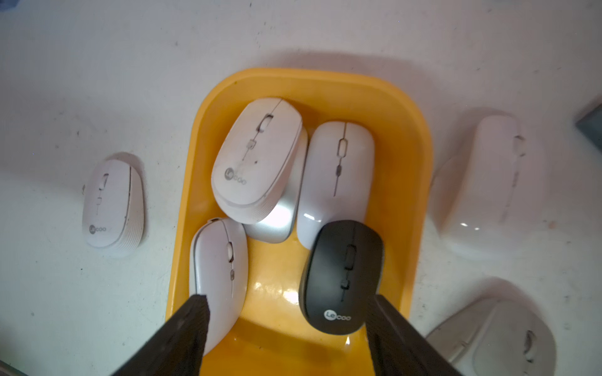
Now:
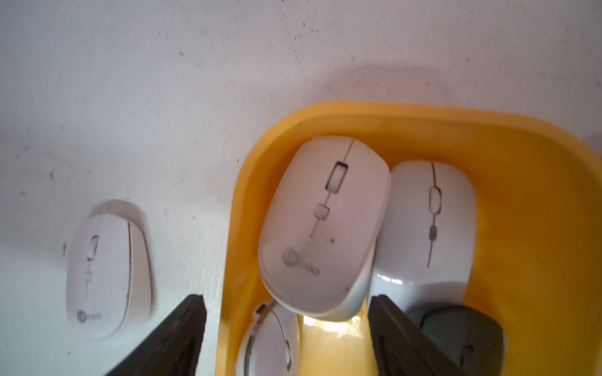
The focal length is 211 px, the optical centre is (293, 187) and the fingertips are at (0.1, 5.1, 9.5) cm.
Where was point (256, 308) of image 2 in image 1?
[210, 219]
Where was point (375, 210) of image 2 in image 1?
[287, 144]
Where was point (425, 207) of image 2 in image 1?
[334, 152]
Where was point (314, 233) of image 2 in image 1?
[244, 157]
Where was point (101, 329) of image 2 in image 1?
[105, 239]
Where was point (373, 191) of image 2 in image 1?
[288, 132]
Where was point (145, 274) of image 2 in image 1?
[140, 207]
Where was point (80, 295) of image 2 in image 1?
[92, 214]
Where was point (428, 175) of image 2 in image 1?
[340, 131]
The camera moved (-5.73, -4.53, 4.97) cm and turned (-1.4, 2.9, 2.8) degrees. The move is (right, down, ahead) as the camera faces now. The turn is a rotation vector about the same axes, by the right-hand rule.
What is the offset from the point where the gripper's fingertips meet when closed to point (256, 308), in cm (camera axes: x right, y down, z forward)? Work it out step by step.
Match in image 1: (210, 219)
Lens distortion: small
Corrected for the turn = (210, 219) rotated by (1.4, -2.9, -2.8) degrees = (199, 219)
Shift in y = 219 − 308 = -89 px
Pixels from centre = 219 − 187 = 32 px
Depth = (focal length × move down − pixels from centre × move ahead) ÷ shift = (211 × (-4.53) − 32 × 4.97) ÷ (-89) = (-955.83 − 159.04) ÷ (-89) = -1114.87 ÷ (-89) = 12.5 cm
Right of the camera ≈ -2.2 cm
Down from the camera ≈ 6.7 cm
Offset = (right, down, depth) − fingertips = (-2.2, 6.7, 12.5) − (0.1, 5.1, 9.5) = (-2.3, 1.6, 3.0) cm
Would closing now pinch that exact spot? no
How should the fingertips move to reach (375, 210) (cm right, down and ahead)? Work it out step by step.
Match in image 1: (287, 144)
Lens distortion: small
Corrected for the turn = (287, 144) rotated by (1.4, -2.9, -2.8) degrees = (274, 139)
Shift in x = 274 − 375 = -101 px
Pixels from centre = 274 − 293 = -19 px
Depth = (focal length × move right − pixels from centre × move ahead) ÷ shift = (211 × (-5.73) − (-19) × 4.97) ÷ (-101) = (-1209.03 − (-94.43)) ÷ (-101) = -1114.6 ÷ (-101) = 11.0 cm
Right of the camera = (x − centre x) × depth ÷ focal length = (375 − 293) × 11.0 ÷ 211 = 4.3 cm
Down from the camera = (y − centre y) × depth ÷ focal length = (210 − 187) × 11.0 ÷ 211 = 1.2 cm
Offset = (right, down, depth) − fingertips = (4.3, 1.2, 11.0) − (0.1, 5.1, 9.5) = (4.2, -3.9, 1.5) cm
Would closing now pinch that exact spot? no
